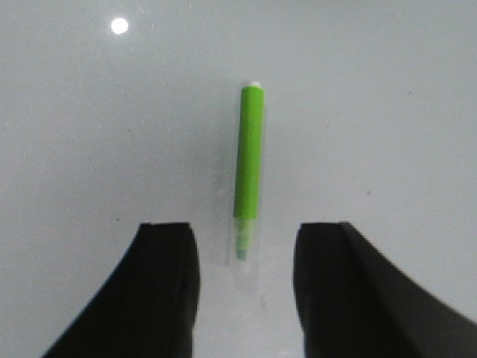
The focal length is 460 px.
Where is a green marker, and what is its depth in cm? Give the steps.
Position in the image: (251, 96)
Opposite edges: (242, 260), (253, 83)
Size in pixels = sqrt((253 - 242)^2 + (260 - 83)^2) = 177 px
Actual size ≈ 12.1 cm
Distance from the camera = focal length * actual size / size in pixels = 460 * 12.1 / 177 = 31.4 cm
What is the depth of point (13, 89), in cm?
33.0
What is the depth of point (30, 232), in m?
0.303
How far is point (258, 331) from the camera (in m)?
0.292
